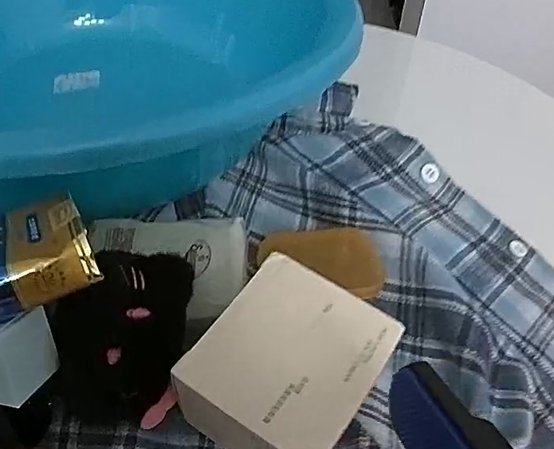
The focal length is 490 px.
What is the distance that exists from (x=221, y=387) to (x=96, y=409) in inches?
2.08

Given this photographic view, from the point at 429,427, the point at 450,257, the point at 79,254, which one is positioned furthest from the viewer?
the point at 450,257

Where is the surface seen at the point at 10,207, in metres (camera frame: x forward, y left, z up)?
(0.208, 0.125, 0.008)

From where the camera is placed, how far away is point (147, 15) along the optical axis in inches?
15.52

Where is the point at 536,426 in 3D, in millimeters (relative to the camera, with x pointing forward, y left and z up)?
(198, -130, -94)

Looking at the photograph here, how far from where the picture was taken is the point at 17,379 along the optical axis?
0.14 metres

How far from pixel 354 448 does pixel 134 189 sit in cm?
15.2

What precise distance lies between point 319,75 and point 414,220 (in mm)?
123

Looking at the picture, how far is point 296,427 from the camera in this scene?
13.9 cm

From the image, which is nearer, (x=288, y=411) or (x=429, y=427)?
(x=429, y=427)

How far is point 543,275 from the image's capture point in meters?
0.28

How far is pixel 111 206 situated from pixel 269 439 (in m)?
0.14

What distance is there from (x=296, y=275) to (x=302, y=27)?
19.2 cm

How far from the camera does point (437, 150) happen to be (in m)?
0.35

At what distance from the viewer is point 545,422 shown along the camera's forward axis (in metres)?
0.20

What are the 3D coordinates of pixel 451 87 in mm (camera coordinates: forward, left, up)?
(416, -163, 121)

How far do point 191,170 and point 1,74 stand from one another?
23.3 cm

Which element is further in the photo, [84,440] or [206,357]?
[84,440]

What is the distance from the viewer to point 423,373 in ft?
0.33

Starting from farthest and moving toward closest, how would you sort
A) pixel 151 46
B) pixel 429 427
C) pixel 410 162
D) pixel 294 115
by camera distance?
pixel 151 46, pixel 294 115, pixel 410 162, pixel 429 427

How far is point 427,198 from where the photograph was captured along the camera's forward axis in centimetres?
30.9

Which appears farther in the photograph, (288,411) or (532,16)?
(532,16)

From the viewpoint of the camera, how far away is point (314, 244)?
24.8 centimetres
